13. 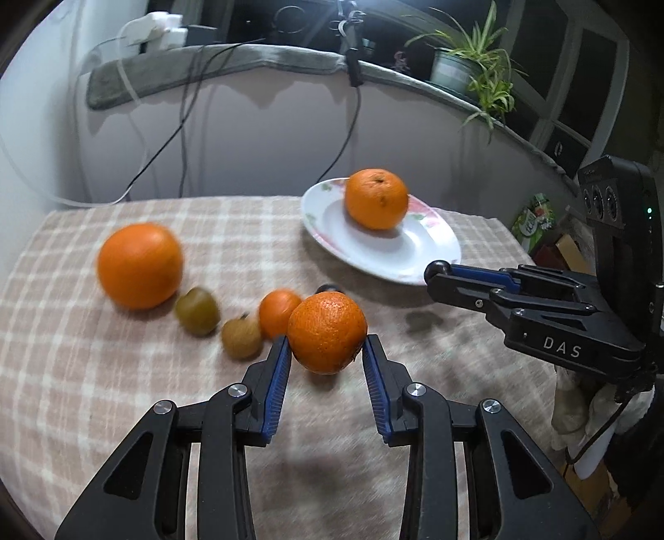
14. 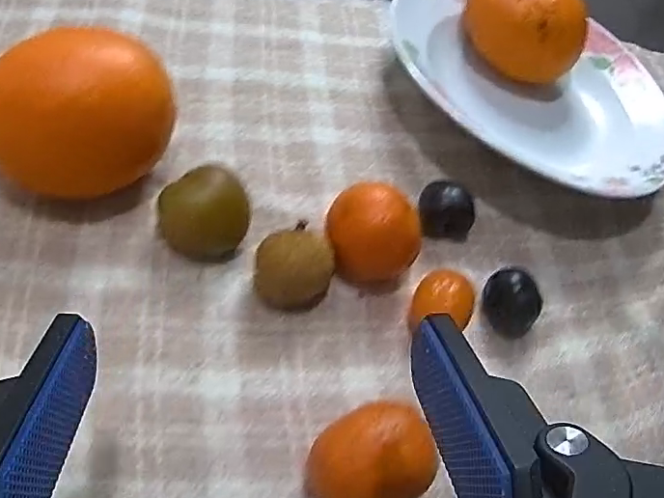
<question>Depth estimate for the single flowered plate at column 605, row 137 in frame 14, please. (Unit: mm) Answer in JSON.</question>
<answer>{"value_mm": 291}</answer>
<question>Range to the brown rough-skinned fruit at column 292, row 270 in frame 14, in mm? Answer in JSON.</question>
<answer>{"value_mm": 197}</answer>
